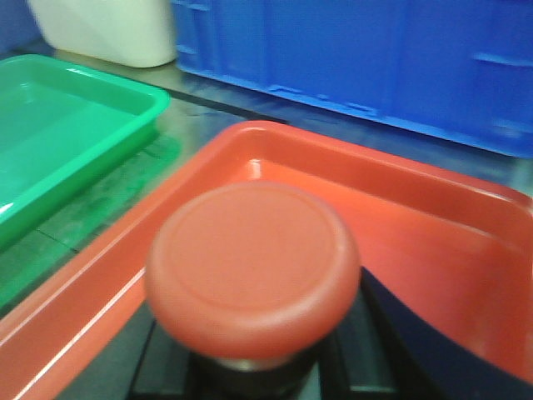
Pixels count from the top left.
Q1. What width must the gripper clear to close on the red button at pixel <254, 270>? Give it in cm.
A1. The red button at pixel <254, 270>: about 4 cm.

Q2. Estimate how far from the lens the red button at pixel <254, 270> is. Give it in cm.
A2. It's roughly 8 cm from the lens.

